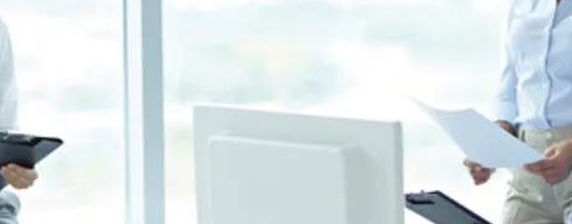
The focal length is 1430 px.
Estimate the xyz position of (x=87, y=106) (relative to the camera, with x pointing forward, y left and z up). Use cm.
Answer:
(430, 59, 2)

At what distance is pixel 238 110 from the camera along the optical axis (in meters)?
2.20

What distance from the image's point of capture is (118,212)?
4.40m

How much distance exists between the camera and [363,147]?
6.74 ft

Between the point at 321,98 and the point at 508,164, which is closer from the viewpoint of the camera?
the point at 508,164

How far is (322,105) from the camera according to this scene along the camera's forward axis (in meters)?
4.51

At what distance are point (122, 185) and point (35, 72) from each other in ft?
1.44

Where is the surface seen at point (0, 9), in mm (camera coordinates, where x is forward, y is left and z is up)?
(4182, 829, 298)

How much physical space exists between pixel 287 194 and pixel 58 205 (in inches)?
90.8

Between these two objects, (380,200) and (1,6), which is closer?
(380,200)

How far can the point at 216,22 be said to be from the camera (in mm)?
4373

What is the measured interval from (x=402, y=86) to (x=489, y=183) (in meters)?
0.48

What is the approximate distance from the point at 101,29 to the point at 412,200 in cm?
206

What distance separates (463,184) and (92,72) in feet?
4.23

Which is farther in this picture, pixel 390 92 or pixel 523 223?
pixel 390 92

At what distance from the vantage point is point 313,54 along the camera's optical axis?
4496 millimetres

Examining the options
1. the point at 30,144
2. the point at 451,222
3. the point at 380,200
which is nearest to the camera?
the point at 380,200

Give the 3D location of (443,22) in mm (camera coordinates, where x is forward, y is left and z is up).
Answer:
(4652, -513, 293)

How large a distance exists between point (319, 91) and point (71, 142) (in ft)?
2.61

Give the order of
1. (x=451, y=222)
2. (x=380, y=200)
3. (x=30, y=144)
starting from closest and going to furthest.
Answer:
1. (x=380, y=200)
2. (x=451, y=222)
3. (x=30, y=144)

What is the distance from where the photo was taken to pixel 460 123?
262cm

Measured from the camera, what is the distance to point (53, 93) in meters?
4.26

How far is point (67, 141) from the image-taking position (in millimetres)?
4284
